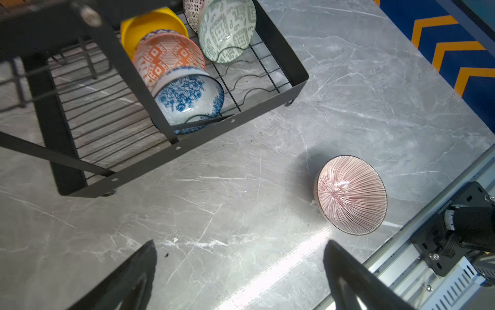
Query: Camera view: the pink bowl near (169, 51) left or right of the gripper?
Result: left
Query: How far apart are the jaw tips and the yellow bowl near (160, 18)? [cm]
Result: about 33.7 centimeters
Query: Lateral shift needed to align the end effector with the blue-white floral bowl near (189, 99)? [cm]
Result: left by 9.2 centimeters
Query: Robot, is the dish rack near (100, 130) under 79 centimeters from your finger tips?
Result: yes
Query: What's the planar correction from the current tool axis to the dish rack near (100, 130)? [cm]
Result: left by 25.3 centimeters, down by 2.2 centimeters
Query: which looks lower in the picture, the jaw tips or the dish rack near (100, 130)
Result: the jaw tips
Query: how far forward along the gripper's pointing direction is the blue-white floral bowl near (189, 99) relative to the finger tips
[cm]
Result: about 27.0 centimeters
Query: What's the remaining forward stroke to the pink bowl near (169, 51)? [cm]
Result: about 23.8 centimeters
